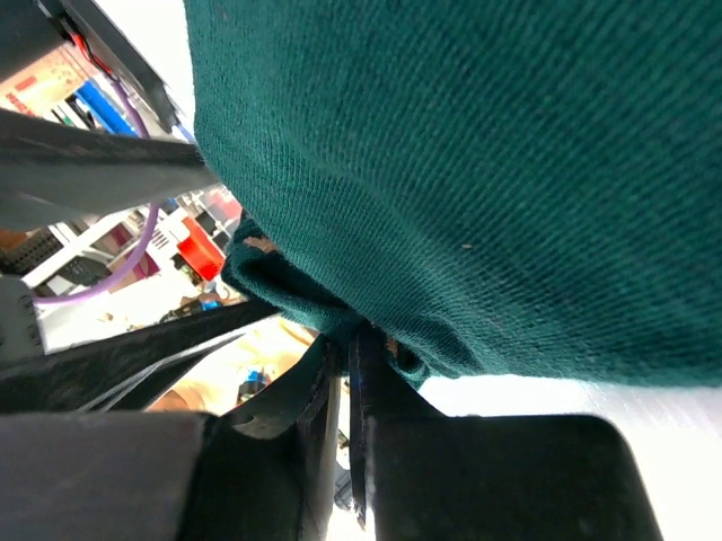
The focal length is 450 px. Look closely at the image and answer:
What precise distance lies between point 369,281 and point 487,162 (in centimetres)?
4.7

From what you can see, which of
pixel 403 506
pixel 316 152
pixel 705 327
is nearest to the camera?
pixel 403 506

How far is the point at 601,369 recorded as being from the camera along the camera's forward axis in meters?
0.07

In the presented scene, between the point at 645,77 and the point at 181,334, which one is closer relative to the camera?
the point at 645,77

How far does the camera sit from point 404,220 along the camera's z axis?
74mm

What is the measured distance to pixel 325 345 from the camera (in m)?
0.12

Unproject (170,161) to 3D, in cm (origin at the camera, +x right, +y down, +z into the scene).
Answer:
(-5.6, -3.2, 12.8)

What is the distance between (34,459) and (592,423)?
0.04 m

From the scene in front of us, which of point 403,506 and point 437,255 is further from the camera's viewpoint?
point 437,255

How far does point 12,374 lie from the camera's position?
0.306ft

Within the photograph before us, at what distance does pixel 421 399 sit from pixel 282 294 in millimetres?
55

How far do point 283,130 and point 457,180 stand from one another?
3.2 centimetres

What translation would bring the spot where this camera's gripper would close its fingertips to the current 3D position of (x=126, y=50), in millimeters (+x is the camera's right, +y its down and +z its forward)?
(-114, -132, 73)

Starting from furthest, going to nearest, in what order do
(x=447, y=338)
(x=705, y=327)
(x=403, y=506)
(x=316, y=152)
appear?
(x=447, y=338), (x=316, y=152), (x=705, y=327), (x=403, y=506)

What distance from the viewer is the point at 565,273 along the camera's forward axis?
0.06 metres

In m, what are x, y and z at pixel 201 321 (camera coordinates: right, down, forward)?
(-0.043, 0.013, 0.118)

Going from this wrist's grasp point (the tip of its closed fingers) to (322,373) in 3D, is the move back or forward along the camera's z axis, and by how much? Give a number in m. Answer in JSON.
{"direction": "back", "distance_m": 0.051}

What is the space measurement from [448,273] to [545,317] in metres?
0.02

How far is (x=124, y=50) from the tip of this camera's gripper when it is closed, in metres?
0.19

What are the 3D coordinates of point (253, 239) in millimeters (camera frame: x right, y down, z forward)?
(-31, -10, 126)

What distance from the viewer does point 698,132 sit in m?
0.04

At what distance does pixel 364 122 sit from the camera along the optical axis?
0.06 m

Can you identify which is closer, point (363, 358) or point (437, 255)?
point (437, 255)

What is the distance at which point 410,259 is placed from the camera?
82mm

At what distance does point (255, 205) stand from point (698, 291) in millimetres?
79

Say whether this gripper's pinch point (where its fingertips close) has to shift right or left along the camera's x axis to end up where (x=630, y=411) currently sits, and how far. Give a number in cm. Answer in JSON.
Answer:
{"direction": "right", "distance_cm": 5.5}

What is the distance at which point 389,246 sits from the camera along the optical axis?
0.08 metres
